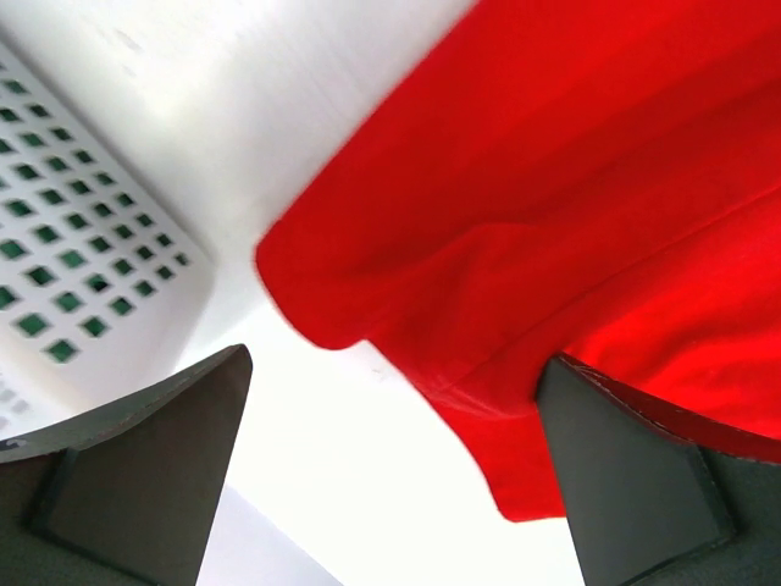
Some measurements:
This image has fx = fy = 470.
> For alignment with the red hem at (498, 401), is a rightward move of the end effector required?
Yes
